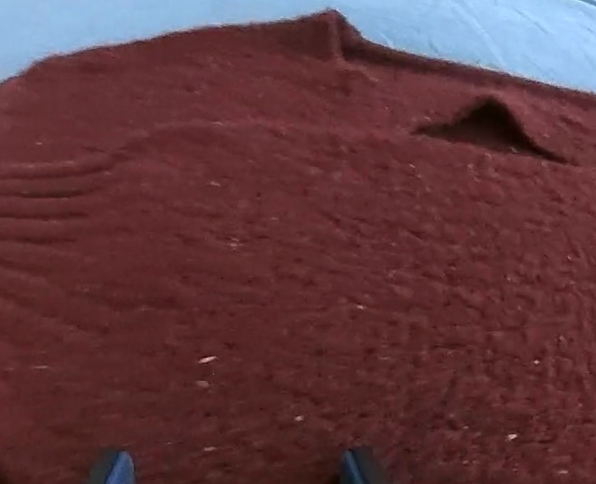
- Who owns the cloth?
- Can't tell from the photo
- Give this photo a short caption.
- Dark red fabric on a light blue surface
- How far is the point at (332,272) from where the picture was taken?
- 14.8 centimeters
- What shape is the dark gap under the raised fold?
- Roughly triangular
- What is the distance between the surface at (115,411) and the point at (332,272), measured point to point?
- 7.1 centimeters
